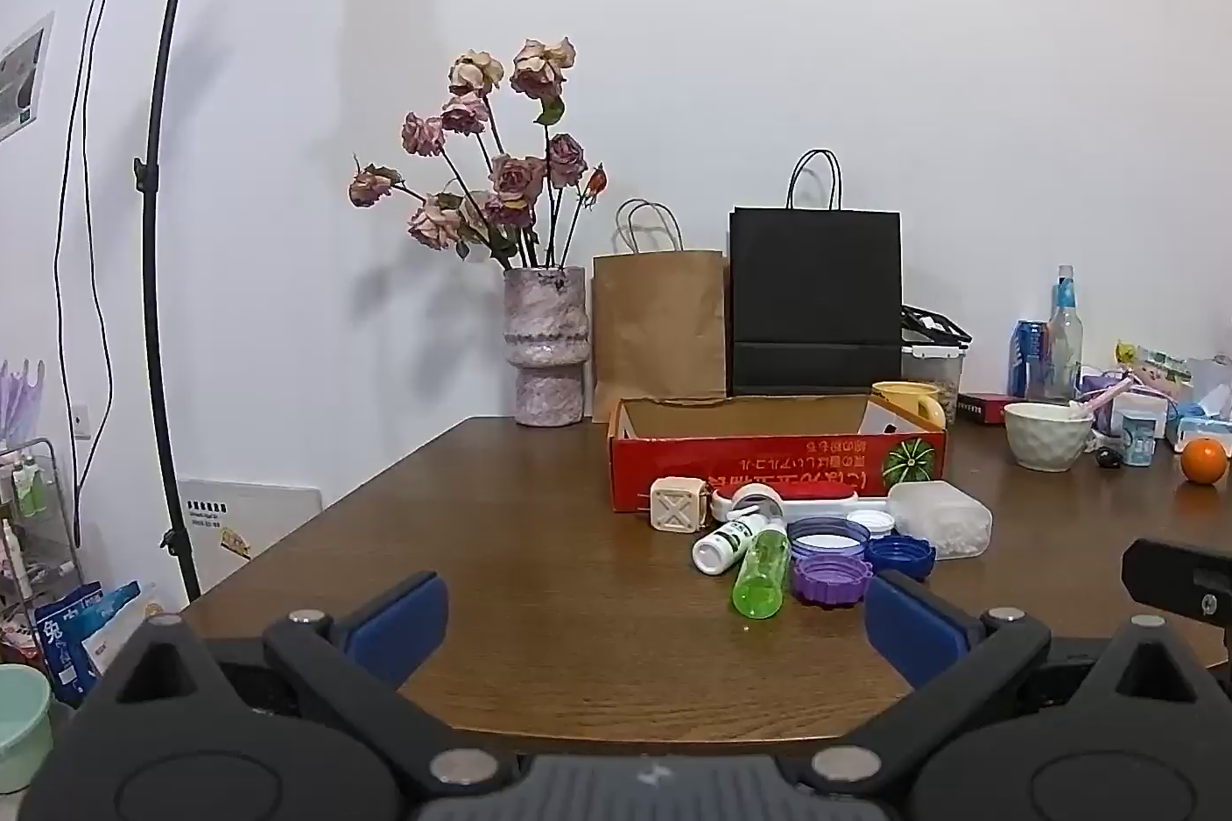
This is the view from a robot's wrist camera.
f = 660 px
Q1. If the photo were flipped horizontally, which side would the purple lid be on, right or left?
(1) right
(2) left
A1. 2

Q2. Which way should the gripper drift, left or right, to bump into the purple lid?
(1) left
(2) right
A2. 2

